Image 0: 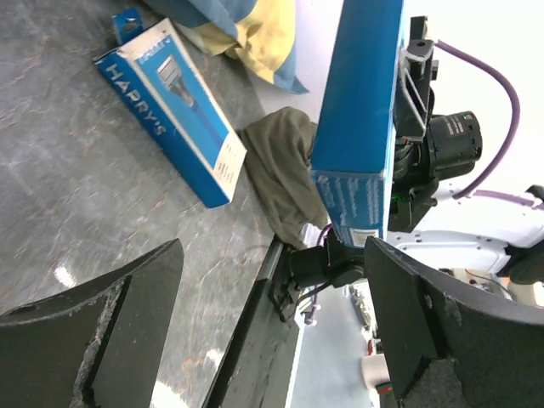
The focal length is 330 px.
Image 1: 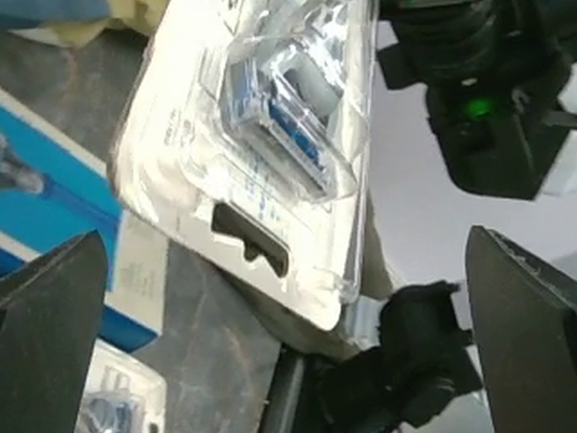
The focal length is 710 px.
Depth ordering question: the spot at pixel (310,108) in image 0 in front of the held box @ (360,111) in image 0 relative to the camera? No.
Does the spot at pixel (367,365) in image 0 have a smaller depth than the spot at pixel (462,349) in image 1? No.
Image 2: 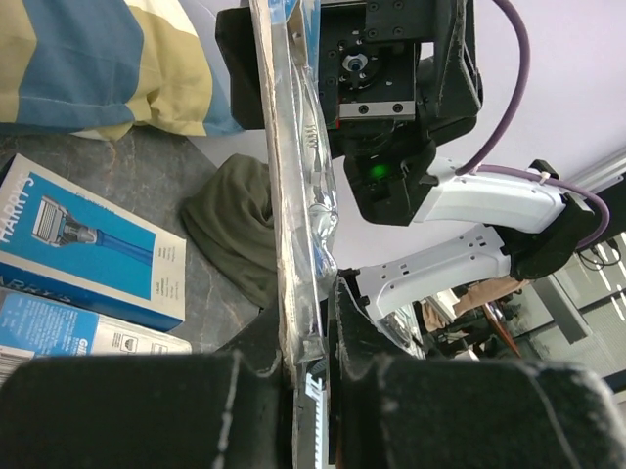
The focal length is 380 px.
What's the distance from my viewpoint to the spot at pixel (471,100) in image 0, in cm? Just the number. 65.8
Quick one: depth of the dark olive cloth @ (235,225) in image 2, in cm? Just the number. 52.6
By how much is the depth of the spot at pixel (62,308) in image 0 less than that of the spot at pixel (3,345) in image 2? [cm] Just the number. 19.7
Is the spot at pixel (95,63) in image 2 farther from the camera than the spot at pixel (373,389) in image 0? No.
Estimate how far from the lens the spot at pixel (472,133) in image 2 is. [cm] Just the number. 69.2
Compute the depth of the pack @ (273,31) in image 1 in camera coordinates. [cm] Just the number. 15.6
